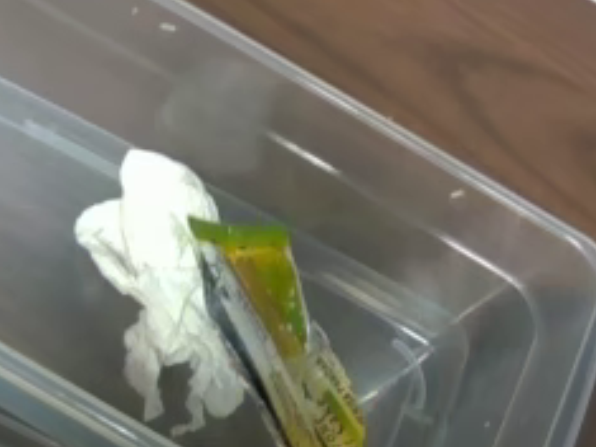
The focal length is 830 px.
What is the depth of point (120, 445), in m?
0.226
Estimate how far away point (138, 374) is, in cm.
30.8
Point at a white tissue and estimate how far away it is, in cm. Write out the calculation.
Pixel: (133, 234)
Edge pixels: (124, 161), (213, 415)
Apparent span = sqrt((213 - 124)^2 + (415 - 161)^2) = 269 px
True span ≈ 10.3 cm
Distance from the camera = focal length * true span / apparent span = 830 * 10.3 / 269 = 31.8 cm
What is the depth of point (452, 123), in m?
0.415
